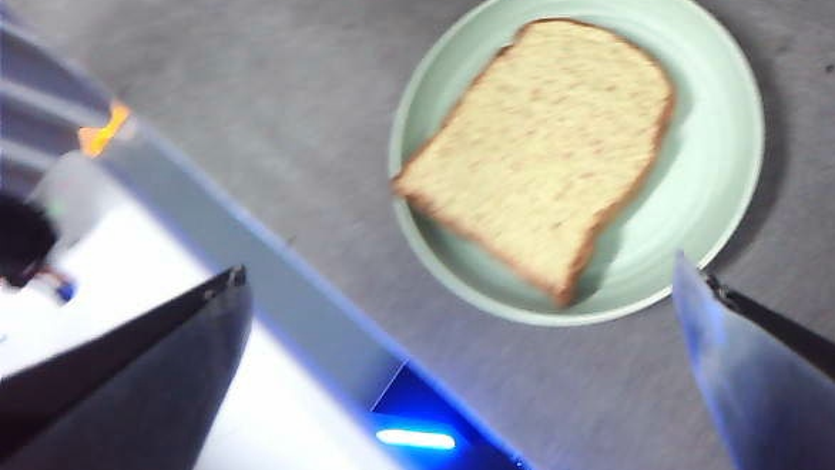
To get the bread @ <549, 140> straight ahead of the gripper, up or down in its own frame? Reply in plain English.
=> In the tool frame, the vertical direction toward the bread @ <549, 140> is down.
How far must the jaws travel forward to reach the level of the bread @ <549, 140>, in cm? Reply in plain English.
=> Along the tool axis, the bread @ <549, 140> sits beyond the tool tip by 20.6 centimetres.
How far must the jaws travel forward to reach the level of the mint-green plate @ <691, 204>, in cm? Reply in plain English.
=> Along the tool axis, the mint-green plate @ <691, 204> sits beyond the tool tip by 17.9 centimetres.
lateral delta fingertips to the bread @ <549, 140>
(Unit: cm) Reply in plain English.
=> For the fingers to line up with the bread @ <549, 140>, the hand should shift 4.4 centimetres to the right.
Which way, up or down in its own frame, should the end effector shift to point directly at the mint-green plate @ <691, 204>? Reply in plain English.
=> In the gripper's own frame, pointing straight at the mint-green plate @ <691, 204> requires the gripper to move down.
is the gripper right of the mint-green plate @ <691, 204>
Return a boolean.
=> false
